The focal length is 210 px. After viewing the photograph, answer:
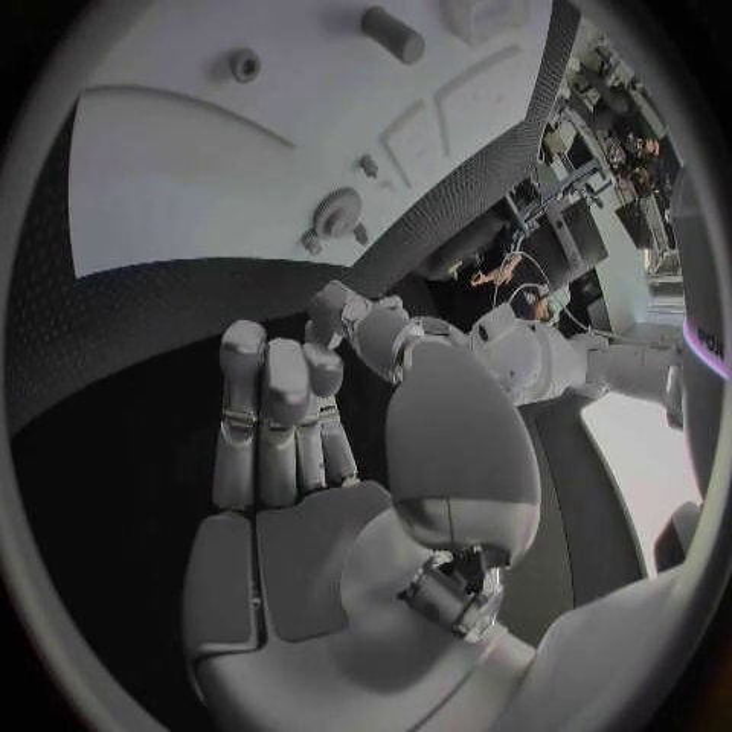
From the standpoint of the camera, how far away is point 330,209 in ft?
0.641

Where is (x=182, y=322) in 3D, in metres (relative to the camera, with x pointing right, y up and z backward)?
(-0.225, 0.043, -0.201)

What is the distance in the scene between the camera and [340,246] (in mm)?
301

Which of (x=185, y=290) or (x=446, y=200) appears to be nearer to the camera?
(x=185, y=290)

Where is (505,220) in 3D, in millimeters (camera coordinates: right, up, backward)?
(930, 745, -1002)

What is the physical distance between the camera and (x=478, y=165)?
267 millimetres

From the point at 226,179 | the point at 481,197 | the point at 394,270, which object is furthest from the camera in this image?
the point at 394,270

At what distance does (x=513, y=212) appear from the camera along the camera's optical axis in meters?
0.840

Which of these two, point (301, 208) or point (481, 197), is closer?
point (301, 208)

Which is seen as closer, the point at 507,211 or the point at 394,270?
the point at 394,270

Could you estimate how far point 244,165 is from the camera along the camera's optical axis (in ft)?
0.351

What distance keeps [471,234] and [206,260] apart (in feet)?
4.709

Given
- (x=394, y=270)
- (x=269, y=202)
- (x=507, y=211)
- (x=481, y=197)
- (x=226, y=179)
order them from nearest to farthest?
(x=226, y=179) < (x=269, y=202) < (x=481, y=197) < (x=394, y=270) < (x=507, y=211)

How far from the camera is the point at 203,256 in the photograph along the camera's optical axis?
150 mm

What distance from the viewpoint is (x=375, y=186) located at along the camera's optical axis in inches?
8.46

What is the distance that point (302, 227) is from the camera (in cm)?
21.2

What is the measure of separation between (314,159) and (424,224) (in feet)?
1.134

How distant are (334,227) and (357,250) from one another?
0.142 m

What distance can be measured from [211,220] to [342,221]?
0.137 metres

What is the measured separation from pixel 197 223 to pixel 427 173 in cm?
27.9

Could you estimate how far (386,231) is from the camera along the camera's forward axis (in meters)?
0.349

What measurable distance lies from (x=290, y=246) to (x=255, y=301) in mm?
107

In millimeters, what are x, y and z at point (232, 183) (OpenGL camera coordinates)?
(-95, 108, -113)
